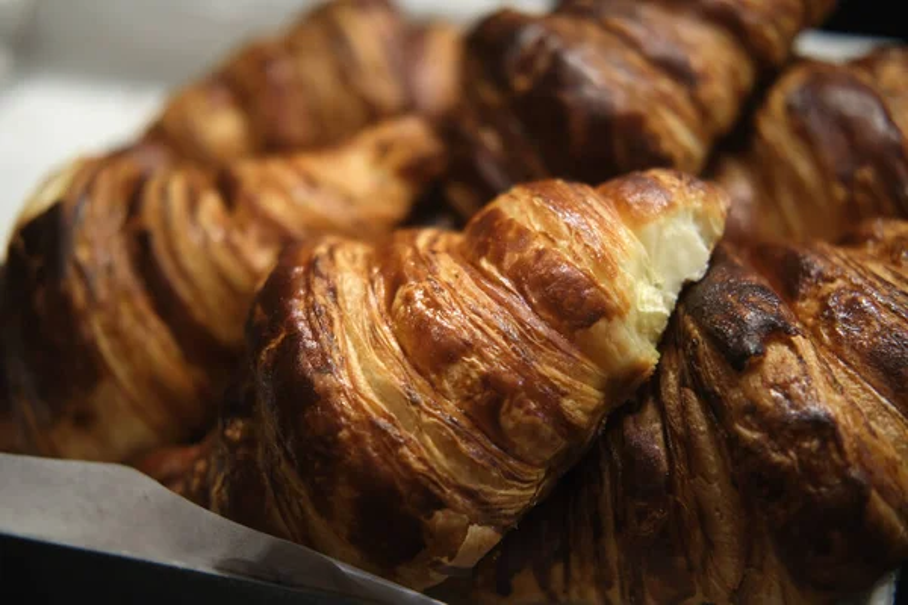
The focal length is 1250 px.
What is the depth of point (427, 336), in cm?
23.9
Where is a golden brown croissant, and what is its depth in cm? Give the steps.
Location: (447, 371)
Opposite edges: (220, 511), (724, 198)
Size in the image = √((724 − 220)² + (511 − 198)²) = 593 px
Physical size ≈ 11.5 cm
Depth = focal length × physical size / size in the image = 1250 × 11.5 / 593 = 24.2 cm
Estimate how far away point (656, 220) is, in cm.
24.8
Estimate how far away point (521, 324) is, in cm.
23.9
